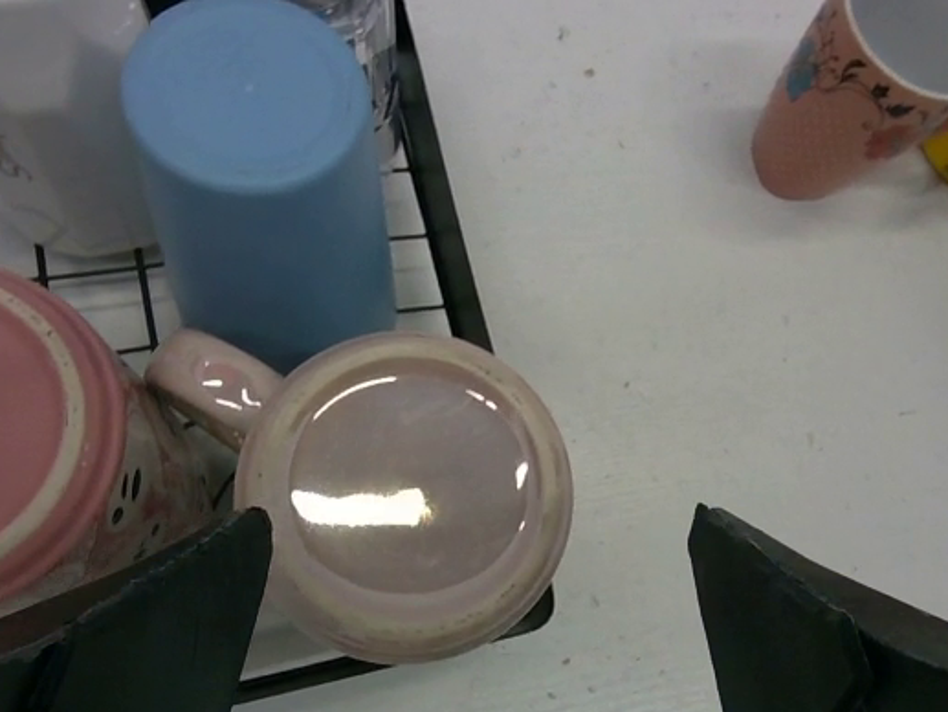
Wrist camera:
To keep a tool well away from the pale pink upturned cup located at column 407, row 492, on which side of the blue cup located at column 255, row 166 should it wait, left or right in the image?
Left.
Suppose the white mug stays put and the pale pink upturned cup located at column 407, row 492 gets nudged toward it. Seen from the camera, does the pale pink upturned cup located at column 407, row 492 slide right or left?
Left.
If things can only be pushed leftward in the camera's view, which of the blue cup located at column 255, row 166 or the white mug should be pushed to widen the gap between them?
The white mug.
